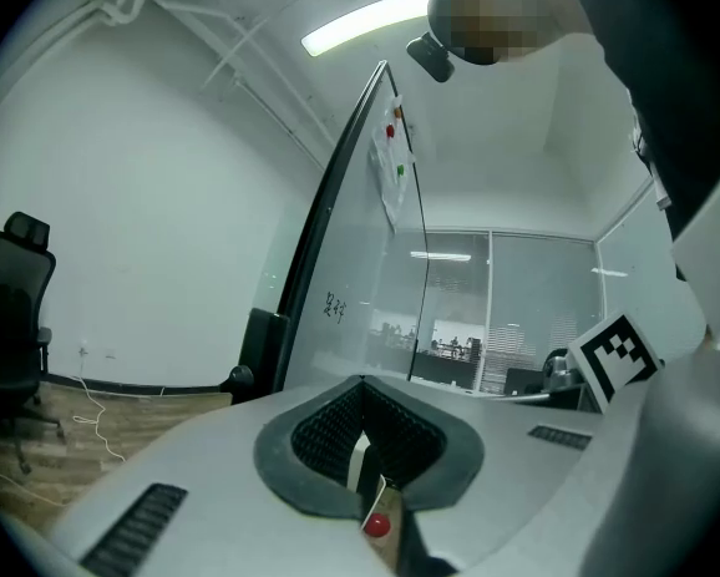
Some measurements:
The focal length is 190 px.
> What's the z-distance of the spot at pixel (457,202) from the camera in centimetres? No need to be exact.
approx. 200 centimeters
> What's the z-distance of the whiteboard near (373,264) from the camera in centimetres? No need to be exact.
approx. 32 centimeters
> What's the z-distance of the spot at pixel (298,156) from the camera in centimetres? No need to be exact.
approx. 228 centimeters
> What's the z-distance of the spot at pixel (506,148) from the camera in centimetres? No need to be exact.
approx. 178 centimeters
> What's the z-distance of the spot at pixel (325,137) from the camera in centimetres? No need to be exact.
approx. 217 centimeters
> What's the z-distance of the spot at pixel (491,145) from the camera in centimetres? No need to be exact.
approx. 185 centimeters
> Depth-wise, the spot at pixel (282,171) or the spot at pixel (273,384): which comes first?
the spot at pixel (273,384)
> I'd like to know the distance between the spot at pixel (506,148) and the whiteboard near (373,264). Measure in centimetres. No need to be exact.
approx. 305 centimeters
